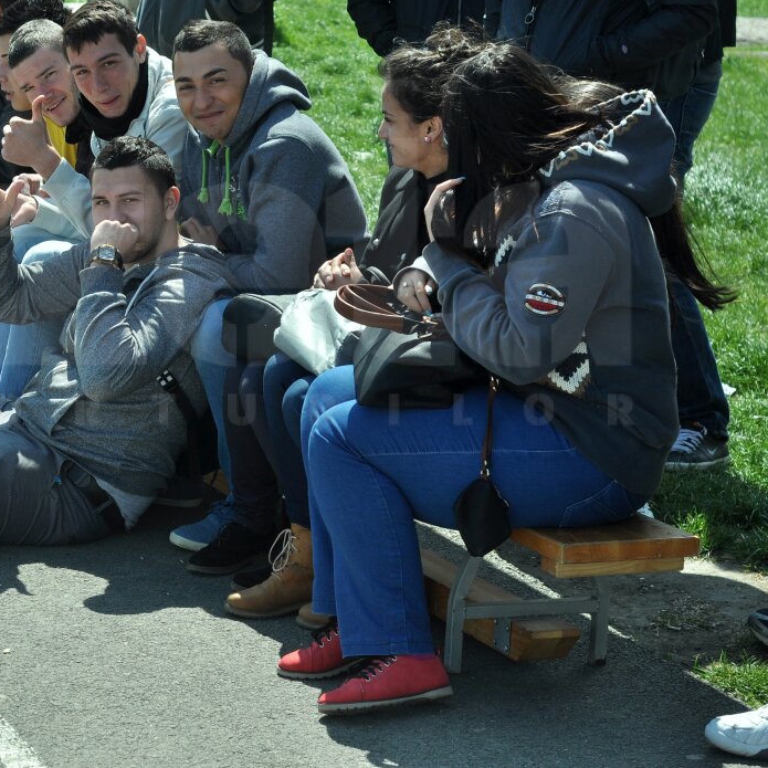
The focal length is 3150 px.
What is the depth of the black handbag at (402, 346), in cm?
756.2
